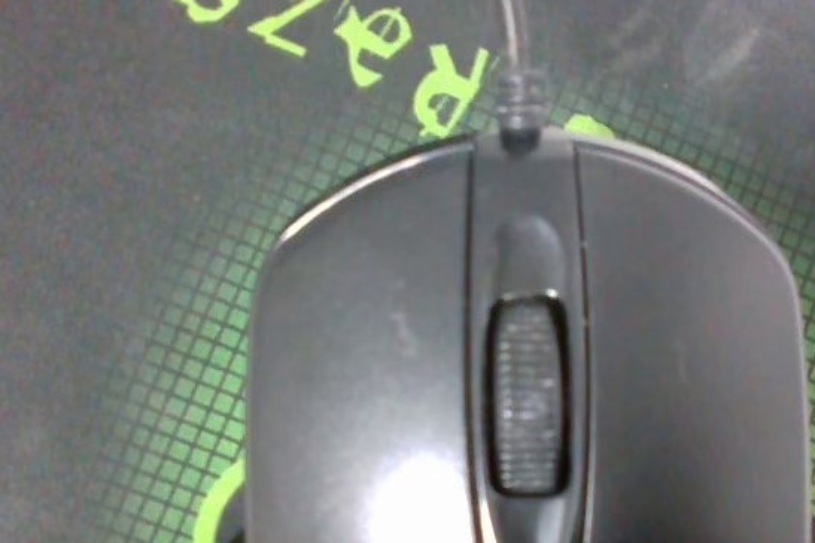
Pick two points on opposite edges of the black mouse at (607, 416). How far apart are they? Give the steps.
Real size ~ 5.3 cm
Opposite edges: (248, 416), (806, 416)
Size in pixels = 806 - 248 = 558 px
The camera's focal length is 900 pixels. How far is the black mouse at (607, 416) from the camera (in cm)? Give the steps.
Depth = focal length * real size / size in pixels = 900 * 5.3 / 558 = 8.5 cm
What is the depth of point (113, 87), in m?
0.17
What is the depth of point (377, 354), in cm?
8.2
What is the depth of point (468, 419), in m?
0.08
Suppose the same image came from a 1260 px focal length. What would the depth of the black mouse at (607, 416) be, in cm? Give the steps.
Depth = focal length * real size / size in pixels = 1260 * 5.3 / 558 = 12.0 cm
